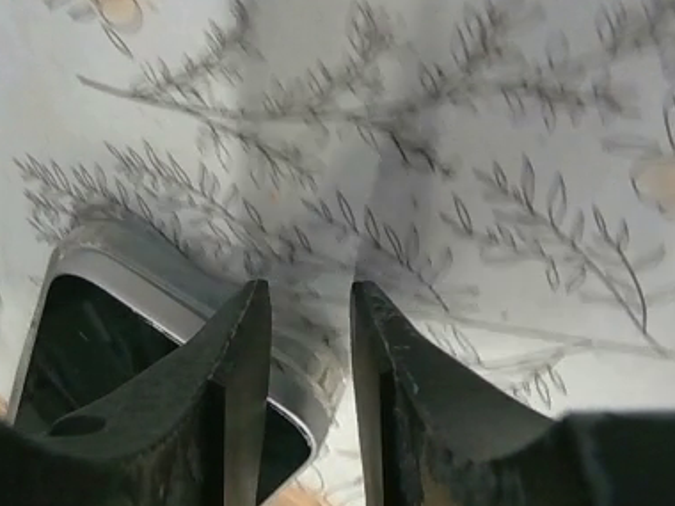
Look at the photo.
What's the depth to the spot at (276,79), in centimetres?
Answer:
12.7 cm from the camera.
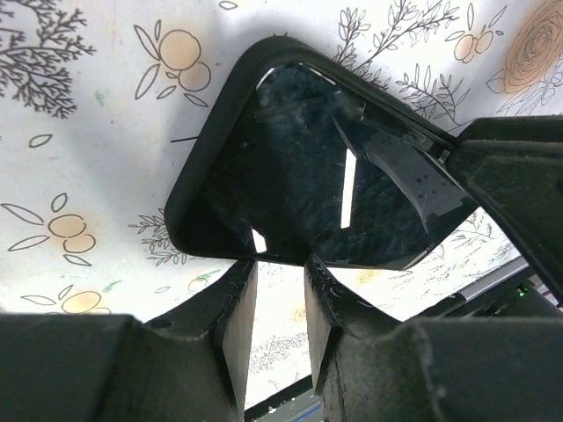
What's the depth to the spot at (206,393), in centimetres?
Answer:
6.2 cm from the camera.
